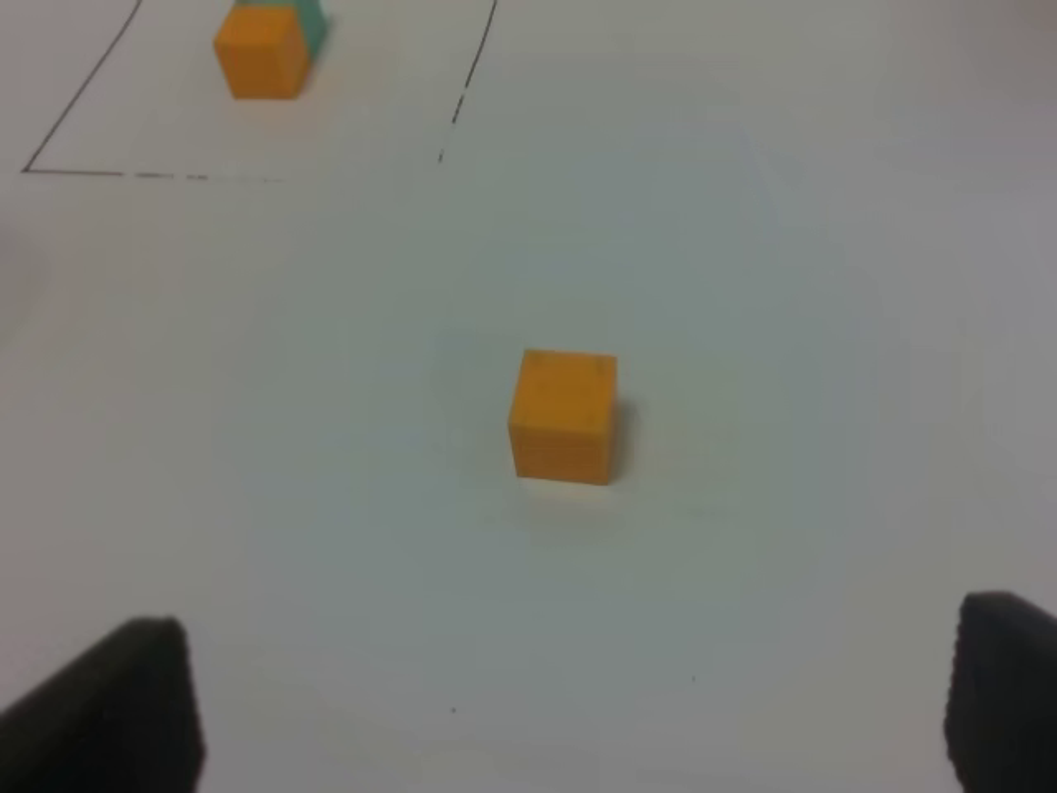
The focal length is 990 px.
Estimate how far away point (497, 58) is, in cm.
62.2
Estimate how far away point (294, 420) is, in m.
0.448
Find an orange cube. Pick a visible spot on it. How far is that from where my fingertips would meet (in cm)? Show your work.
Where the fingertips would meet: at (563, 658), depth ~ 12.0 cm
Orange cube: at (564, 413), depth ~ 39.0 cm
Forward = object depth - fingertip depth = 39.0 - 12.0 = 27.0 cm
Right of the fingertips ~ 1.1 cm
Down from the fingertips ~ -2.6 cm
Total distance = sqrt(forward**2 + right**2 + down**2) = sqrt(27.0**2 + 1.1**2 + (-2.6)**2) = 27.1 cm
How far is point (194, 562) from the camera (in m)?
0.405
